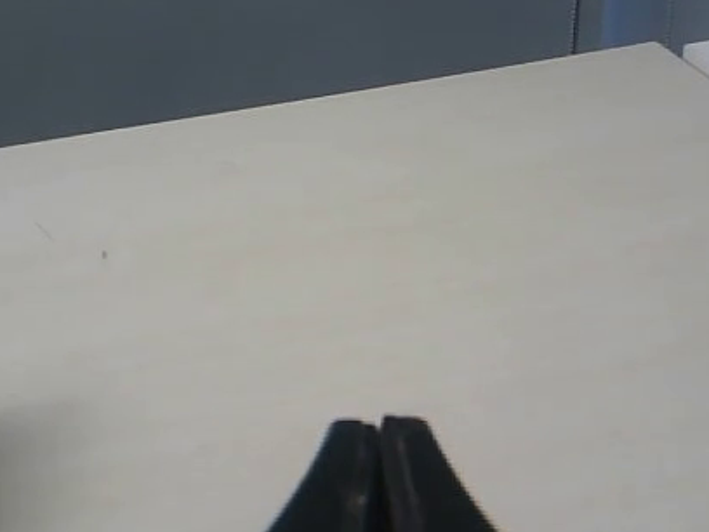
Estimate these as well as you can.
Estimate the real-world distance between pixel (197,122) and pixel (138,23).
(A) 55.0in (B) 27.9in (C) 14.1in (D) 7.2in
Answer:
D
Estimate the real-world distance between pixel (113,246) and pixel (616,218).
(A) 11.5in (B) 7.5in (C) 4.9in
Answer:
A
Estimate the real-world distance between pixel (685,371) and pixel (569,438).
(A) 4.0in (B) 2.6in
Answer:
B
Is pixel (138,23) more remote from the camera than pixel (11,438)?
(A) Yes (B) No
Answer:
A
Ranking pixel (569,438) and pixel (616,218) by distance from the camera, which comes out farther?
(A) pixel (569,438) (B) pixel (616,218)
Answer:
B
Give the depth of pixel (113,246) relative to the camera.
(A) 11.8in (B) 20.4in (C) 35.0in
Answer:
B
Say whether pixel (197,122) sits closer to the lens than pixel (685,371) does.
(A) No (B) Yes
Answer:
A
